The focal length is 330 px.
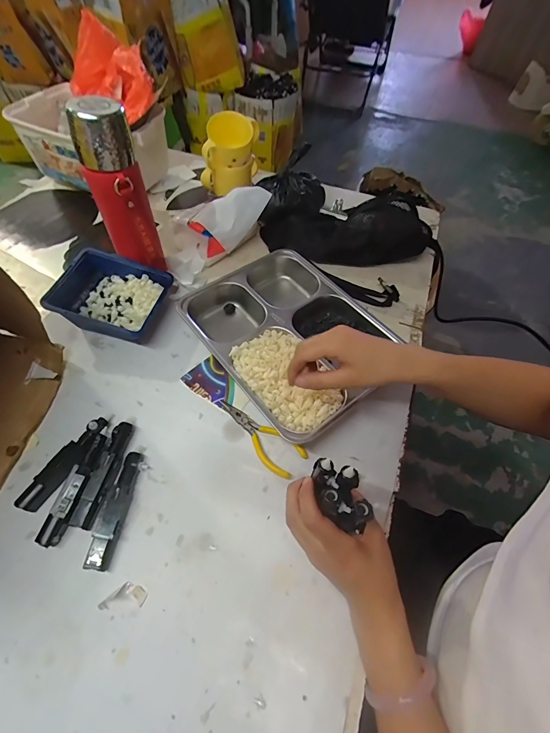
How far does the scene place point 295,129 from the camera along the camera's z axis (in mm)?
1669

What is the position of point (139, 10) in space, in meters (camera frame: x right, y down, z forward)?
(-0.477, -1.254, 1.177)

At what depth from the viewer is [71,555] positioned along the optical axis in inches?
13.76

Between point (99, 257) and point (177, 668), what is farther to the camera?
point (99, 257)

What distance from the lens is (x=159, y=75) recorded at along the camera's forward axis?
1.34 meters

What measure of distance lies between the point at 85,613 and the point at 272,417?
26.8cm

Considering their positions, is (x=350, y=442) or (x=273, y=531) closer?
(x=273, y=531)

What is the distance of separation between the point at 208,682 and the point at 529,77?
294.1 cm

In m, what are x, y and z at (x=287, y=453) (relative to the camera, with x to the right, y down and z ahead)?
(0.015, 0.107, 0.411)

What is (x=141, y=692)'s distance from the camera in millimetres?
301

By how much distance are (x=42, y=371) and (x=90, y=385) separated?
63 millimetres

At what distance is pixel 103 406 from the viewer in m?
0.43

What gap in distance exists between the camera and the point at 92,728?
0.29 meters

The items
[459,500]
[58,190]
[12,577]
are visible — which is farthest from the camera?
[459,500]

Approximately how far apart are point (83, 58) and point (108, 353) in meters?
0.51

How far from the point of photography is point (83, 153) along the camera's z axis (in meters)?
0.39

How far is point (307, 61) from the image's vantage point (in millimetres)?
1945

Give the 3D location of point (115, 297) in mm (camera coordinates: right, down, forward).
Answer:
(-233, -100, 486)

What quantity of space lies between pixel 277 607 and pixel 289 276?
44.4 cm

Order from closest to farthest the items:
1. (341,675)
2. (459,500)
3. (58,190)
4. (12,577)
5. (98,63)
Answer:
1. (341,675)
2. (12,577)
3. (98,63)
4. (58,190)
5. (459,500)

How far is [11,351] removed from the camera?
46.2cm

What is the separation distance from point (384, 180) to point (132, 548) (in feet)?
4.70

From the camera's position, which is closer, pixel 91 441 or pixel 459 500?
pixel 91 441
